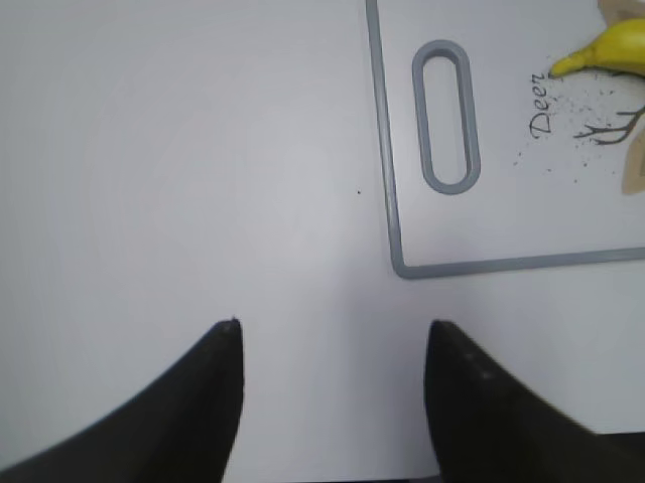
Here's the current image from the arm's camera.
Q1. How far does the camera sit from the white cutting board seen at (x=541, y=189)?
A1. 13.6 inches

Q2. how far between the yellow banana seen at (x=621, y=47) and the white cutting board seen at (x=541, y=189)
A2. 4.0 inches

